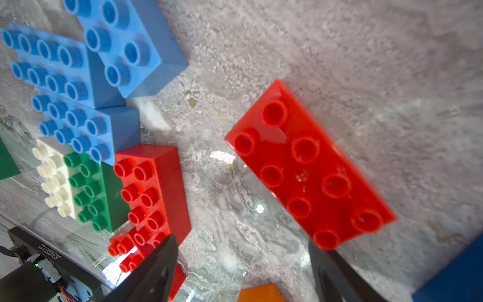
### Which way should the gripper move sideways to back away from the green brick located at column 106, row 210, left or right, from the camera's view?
right

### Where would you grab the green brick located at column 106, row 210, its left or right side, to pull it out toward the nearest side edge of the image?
left

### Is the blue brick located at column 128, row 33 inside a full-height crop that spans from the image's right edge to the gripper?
no

